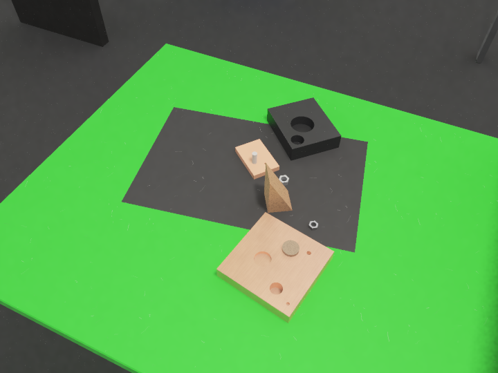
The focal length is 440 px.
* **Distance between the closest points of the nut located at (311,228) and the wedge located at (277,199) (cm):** 4.5
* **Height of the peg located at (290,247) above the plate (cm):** 0.6
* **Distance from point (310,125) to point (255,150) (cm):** 14.6
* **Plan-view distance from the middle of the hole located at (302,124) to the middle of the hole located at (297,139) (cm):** 5.2
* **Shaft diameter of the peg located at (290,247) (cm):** 3.1
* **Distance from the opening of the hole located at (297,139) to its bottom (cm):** 2.0
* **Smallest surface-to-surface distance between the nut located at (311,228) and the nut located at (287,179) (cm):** 10.4
